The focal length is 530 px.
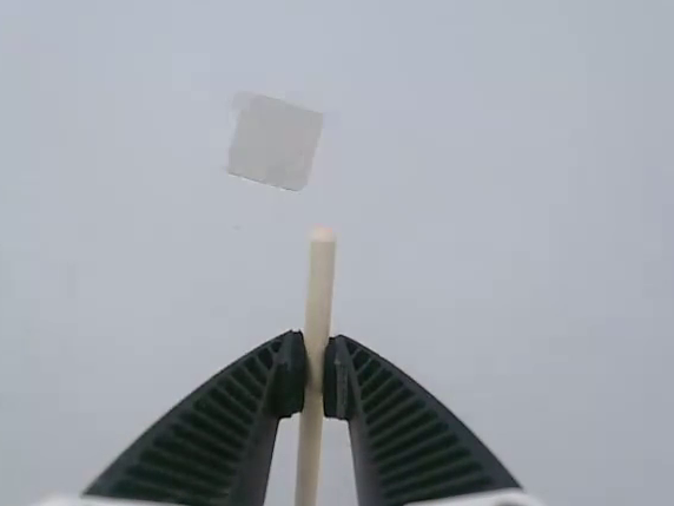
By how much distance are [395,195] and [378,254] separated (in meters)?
0.042

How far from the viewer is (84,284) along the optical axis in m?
0.348

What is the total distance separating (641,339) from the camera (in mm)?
387

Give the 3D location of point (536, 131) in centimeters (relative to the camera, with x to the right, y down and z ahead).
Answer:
(13.8, -8.4, 36.9)

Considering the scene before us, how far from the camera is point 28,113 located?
1.115ft

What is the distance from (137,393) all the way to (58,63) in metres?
0.218

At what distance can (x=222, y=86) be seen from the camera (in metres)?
0.348

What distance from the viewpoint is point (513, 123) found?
367 mm

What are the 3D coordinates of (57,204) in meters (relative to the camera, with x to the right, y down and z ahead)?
(-0.179, -0.031, 0.344)

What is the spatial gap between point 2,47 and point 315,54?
197 mm

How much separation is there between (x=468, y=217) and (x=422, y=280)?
53 millimetres

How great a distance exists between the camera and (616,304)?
0.383 m

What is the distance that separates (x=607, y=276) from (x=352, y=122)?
21.0 cm

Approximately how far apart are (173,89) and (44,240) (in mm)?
127

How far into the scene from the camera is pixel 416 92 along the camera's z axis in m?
0.359

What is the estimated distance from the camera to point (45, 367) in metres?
0.350

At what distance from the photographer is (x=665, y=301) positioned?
0.386 metres

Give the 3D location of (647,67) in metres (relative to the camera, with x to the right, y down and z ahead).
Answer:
(0.217, -0.129, 0.372)
